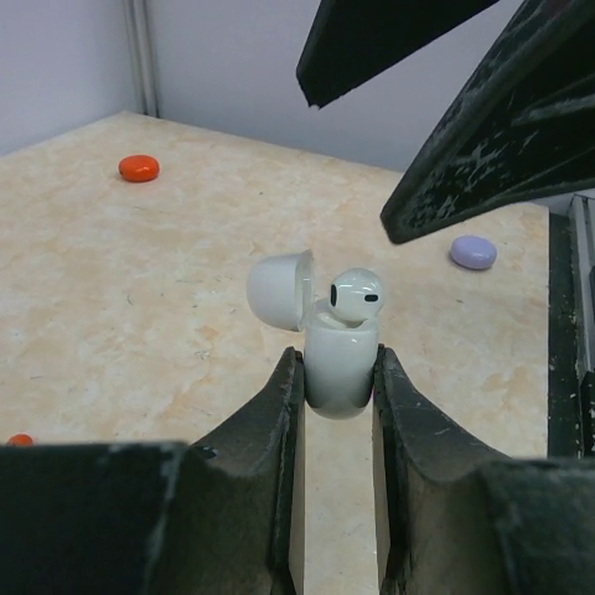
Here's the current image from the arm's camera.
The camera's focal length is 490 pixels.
What distance is the white earbud at (x=356, y=290) from the camera at?
approx. 13 cm
